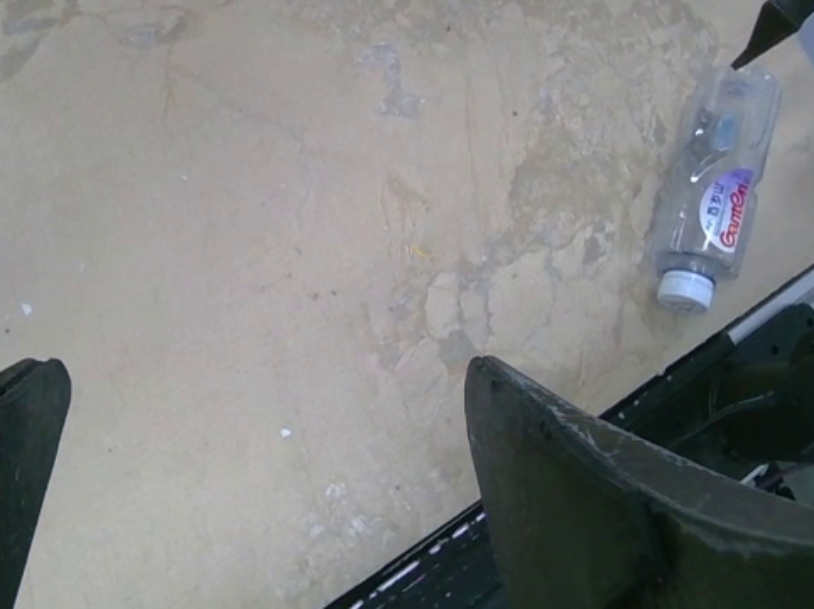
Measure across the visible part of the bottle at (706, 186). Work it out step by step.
Real span ≈ 6.0 cm
Opposite edges: (668, 178), (754, 198)
Span in the image = √((754 - 668)² + (198 - 178)²) = 88 px
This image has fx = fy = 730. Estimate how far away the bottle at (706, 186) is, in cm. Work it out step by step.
Depth = focal length × real span / span in the image = 730 × 6.0 / 88 = 49.8 cm
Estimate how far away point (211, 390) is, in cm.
42.4
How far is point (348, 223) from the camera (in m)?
0.465
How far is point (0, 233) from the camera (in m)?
0.415
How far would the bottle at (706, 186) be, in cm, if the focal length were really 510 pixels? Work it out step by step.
Depth = focal length × real span / span in the image = 510 × 6.0 / 88 = 34.8 cm
